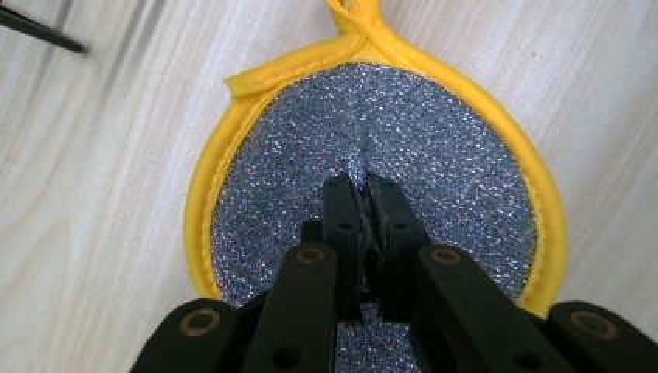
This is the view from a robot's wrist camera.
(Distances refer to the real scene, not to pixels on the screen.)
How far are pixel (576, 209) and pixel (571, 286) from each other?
2.9 centimetres
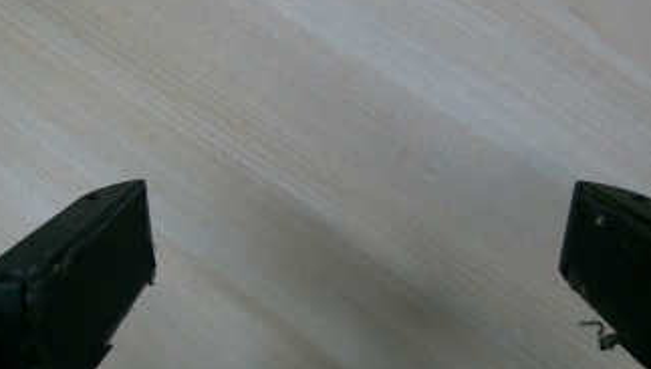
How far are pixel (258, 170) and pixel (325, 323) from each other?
5.0 centimetres
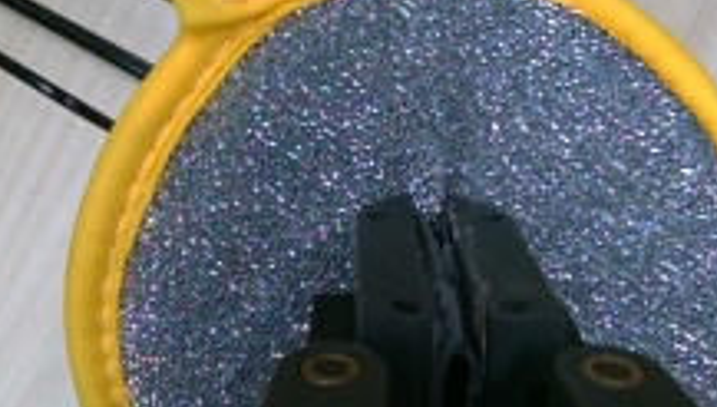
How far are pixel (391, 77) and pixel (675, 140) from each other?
4.6 centimetres
